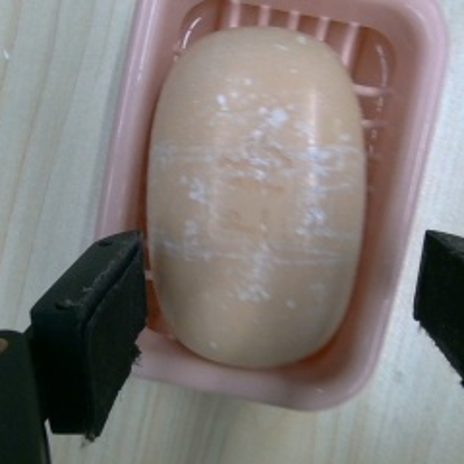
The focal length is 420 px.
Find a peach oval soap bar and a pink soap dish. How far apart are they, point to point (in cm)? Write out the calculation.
Peach oval soap bar: pixel (256, 190), depth ~ 10.2 cm
Pink soap dish: pixel (385, 37), depth ~ 12.5 cm
Difference in the image plane ~ 6.2 cm
Depth difference = 12.5 - 10.2 = 2.3 cm
Total distance = sqrt(difference in the image plane**2 + depth difference**2) = sqrt(6.2**2 + 2.3**2) = 6.6 cm
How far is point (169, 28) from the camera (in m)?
0.125
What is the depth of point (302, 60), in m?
0.103
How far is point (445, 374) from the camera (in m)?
0.150
